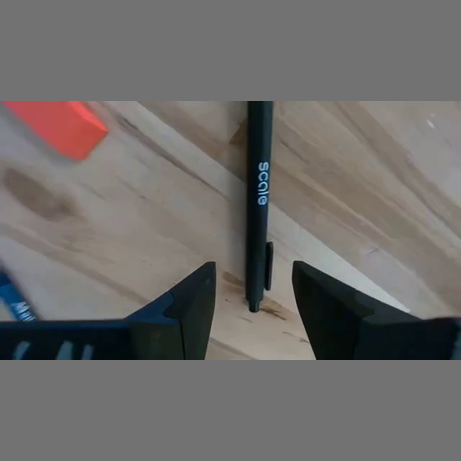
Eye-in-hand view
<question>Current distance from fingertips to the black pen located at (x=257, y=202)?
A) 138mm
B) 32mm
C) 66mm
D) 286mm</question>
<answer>B)</answer>
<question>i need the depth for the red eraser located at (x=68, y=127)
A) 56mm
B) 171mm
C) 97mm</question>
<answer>C)</answer>
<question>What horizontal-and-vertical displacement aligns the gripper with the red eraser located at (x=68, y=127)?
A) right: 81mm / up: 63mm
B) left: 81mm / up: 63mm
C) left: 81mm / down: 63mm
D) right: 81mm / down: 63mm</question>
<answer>B)</answer>
